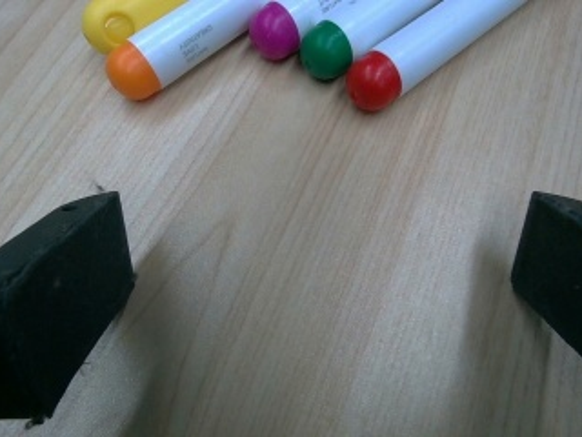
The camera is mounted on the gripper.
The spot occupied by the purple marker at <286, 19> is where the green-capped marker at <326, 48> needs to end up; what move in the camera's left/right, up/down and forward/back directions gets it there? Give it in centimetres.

1.1 to the left, 0.9 up and 0.2 forward

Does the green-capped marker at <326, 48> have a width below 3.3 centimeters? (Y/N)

Y

